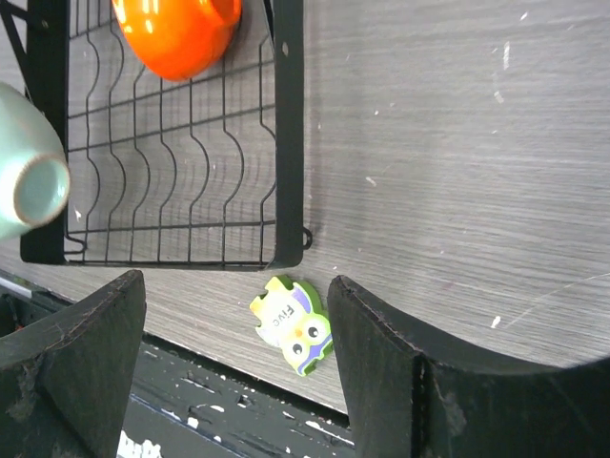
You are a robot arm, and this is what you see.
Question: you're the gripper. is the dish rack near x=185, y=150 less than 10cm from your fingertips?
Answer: No

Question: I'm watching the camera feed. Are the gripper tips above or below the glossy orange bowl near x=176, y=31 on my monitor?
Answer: Below

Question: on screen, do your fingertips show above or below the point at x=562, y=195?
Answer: Below

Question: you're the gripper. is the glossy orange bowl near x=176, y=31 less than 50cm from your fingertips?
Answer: Yes

